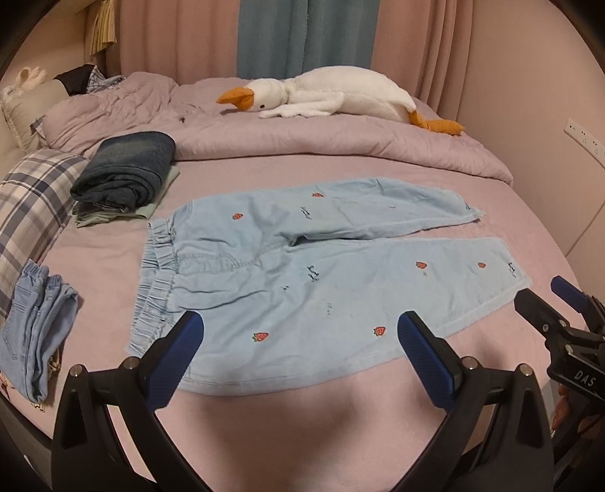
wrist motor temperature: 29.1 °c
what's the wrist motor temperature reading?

the wrist motor is at 29.1 °c.

Give the depth of the rolled duvet at column 303, row 140 relative to the camera. Measure in cm. Round it. Reply in plain English.

Somewhere near 52 centimetres.

Which is further into the scene, the spot at column 310, row 239 or the spot at column 177, row 281? Reply in plain English.

Looks like the spot at column 310, row 239.

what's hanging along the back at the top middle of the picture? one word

curtains

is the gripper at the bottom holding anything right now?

no, its jaws are open and empty.

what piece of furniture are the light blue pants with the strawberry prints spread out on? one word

bed

which one is more distant the white goose plush at column 340, row 95 or the spot at column 162, row 292
Reply in plain English.

My answer is the white goose plush at column 340, row 95.

